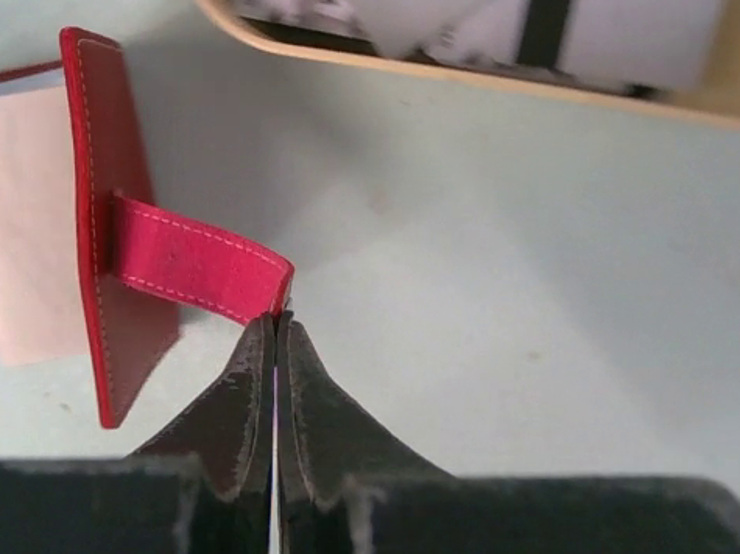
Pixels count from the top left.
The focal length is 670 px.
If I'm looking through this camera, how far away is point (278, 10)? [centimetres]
Depth: 18.8 centimeters.

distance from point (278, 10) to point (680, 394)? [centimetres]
It's about 17.9 centimeters.

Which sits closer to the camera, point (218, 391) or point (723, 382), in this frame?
Point (218, 391) is closest.

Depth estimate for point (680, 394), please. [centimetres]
Its depth is about 23.7 centimeters.

